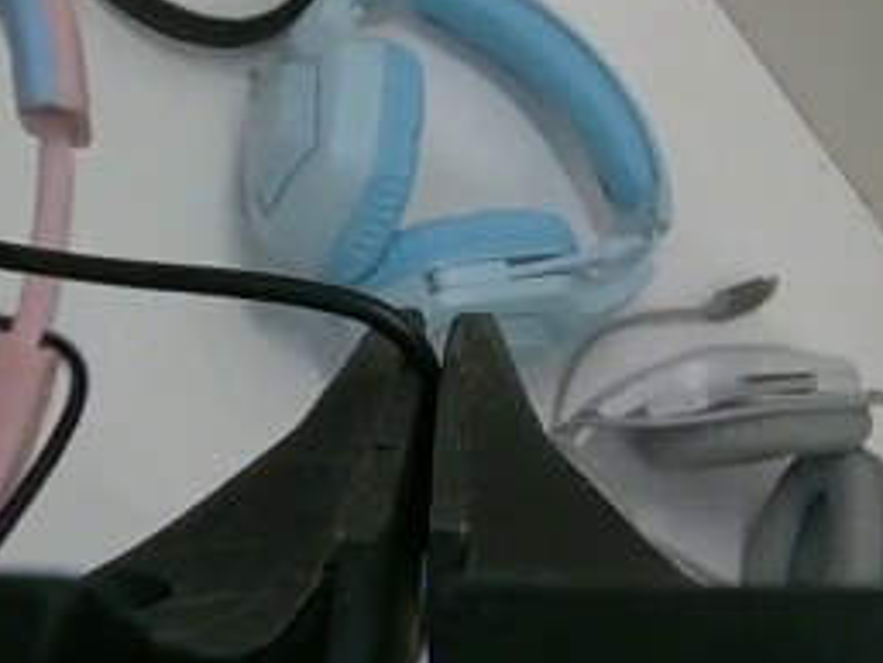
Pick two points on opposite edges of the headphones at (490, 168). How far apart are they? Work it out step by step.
Real span ≈ 19.2 cm
Edges: (270, 66), (656, 245)
Span in pixels = sqrt((656 - 270)^2 + (245 - 66)^2) = 425 px
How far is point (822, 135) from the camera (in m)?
0.822
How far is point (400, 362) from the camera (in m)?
0.124
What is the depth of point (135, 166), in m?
0.580
